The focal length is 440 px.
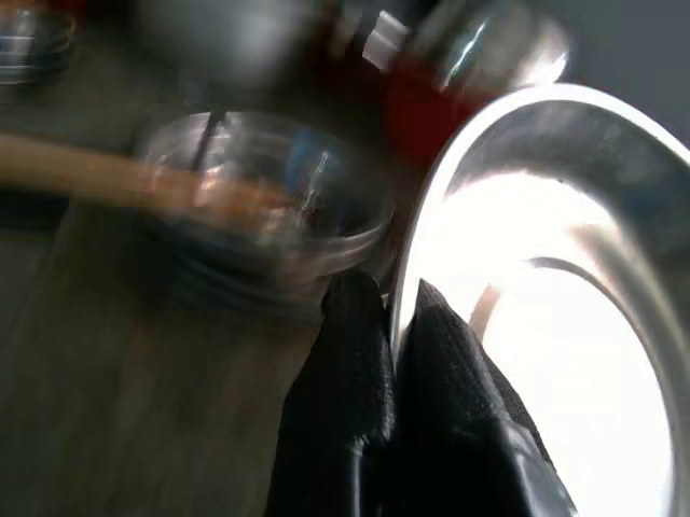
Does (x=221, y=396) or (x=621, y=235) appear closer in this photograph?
(x=621, y=235)

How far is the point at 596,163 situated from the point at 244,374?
0.577 ft

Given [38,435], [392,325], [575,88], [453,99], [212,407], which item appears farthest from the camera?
[453,99]

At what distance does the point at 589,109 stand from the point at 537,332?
2.88 inches

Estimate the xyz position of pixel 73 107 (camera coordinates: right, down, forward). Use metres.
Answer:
(-0.228, -0.123, 0.365)

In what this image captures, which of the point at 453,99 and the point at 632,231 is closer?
the point at 632,231

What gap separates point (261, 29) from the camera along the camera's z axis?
17.87 inches

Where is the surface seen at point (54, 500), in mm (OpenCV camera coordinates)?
(-99, 84, 149)

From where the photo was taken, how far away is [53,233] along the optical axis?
24.7 centimetres

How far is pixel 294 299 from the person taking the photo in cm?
23.3

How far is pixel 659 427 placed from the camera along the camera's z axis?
0.16 metres

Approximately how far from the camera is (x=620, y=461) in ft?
0.47

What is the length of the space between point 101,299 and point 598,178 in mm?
231

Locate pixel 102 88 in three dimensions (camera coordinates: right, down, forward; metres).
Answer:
(-0.230, -0.156, 0.412)

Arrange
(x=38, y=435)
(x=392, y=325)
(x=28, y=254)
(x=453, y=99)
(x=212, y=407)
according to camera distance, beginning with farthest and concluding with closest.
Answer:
1. (x=453, y=99)
2. (x=28, y=254)
3. (x=212, y=407)
4. (x=38, y=435)
5. (x=392, y=325)

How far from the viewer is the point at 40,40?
1.208ft

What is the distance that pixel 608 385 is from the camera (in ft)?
0.50

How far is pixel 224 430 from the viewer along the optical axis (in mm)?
186

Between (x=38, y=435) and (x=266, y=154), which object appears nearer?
(x=38, y=435)

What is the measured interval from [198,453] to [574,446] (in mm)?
137

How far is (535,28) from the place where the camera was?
0.44 meters

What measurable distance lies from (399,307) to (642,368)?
137mm

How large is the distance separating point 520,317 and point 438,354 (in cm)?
8.6
